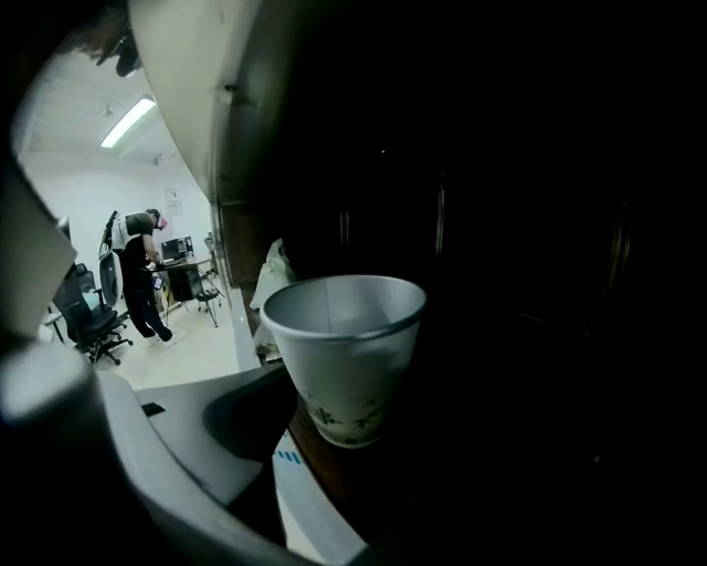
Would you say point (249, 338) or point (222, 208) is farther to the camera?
point (222, 208)

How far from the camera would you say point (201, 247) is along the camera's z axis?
2798 mm

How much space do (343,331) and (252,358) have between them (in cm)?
12.8

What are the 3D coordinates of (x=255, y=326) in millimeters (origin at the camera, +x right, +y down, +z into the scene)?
(-138, 64, 214)

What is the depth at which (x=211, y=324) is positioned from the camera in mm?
1536

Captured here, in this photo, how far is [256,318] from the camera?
0.232 metres

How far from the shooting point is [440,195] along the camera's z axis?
305mm

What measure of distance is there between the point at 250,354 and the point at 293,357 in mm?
153

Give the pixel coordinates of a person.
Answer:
(141,278)

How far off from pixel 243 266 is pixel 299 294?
1.411 ft

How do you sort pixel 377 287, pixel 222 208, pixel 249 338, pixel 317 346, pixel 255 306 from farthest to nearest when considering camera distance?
pixel 222 208 → pixel 255 306 → pixel 249 338 → pixel 377 287 → pixel 317 346

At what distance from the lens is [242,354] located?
0.528ft

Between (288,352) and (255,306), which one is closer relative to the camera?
(288,352)

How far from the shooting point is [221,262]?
0.382 meters

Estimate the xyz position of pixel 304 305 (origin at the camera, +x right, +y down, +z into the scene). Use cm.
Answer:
(-2.8, 1.4, 9.4)

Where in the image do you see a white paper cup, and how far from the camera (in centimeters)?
[348, 355], 4.8 centimeters

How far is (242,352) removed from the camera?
0.539 feet

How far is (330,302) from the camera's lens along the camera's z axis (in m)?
0.100

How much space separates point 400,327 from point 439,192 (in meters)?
0.368
